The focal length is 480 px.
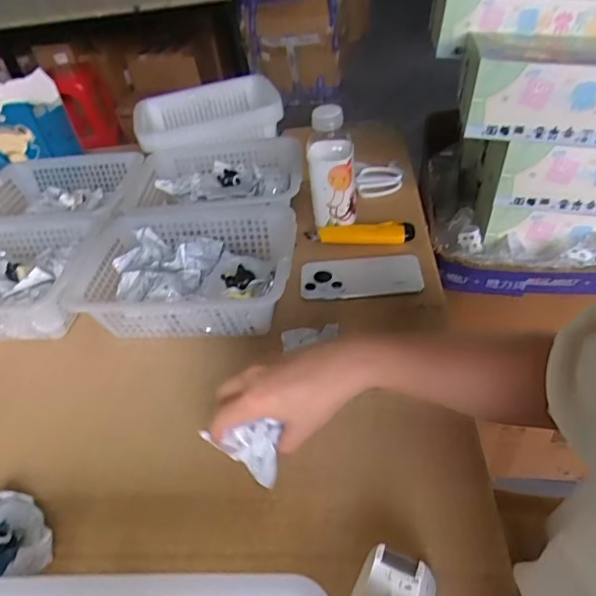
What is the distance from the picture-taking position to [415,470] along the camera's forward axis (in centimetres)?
44.4

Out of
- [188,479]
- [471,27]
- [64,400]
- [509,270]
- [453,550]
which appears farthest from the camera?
[471,27]

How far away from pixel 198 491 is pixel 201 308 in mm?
196

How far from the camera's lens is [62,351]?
2.011 ft

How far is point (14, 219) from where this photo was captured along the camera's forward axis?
29.22 inches

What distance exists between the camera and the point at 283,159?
2.711ft

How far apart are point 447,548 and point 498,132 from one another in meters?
0.510

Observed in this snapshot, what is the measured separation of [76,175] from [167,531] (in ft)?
2.294

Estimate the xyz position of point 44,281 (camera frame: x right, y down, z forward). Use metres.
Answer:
(-0.345, -0.022, 0.646)

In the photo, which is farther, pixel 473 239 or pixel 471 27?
pixel 471 27

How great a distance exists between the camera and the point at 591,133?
2.008 feet

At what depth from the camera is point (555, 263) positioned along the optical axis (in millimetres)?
669

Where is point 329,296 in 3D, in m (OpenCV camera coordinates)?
(0.042, -0.002, 0.631)

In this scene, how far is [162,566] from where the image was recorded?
0.413m

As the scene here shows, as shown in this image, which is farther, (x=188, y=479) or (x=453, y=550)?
(x=188, y=479)

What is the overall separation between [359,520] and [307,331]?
0.214 m

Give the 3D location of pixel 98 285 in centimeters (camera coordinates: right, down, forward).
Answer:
(-28.0, -1.8, 66.7)

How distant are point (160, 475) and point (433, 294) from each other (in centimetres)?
38.4

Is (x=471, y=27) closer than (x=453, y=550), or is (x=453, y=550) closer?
(x=453, y=550)

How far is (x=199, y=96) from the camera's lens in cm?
100.2

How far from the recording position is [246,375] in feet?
1.340

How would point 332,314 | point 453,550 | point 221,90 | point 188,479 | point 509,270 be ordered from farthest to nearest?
point 221,90 > point 509,270 > point 332,314 > point 188,479 > point 453,550

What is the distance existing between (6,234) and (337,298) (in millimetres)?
514
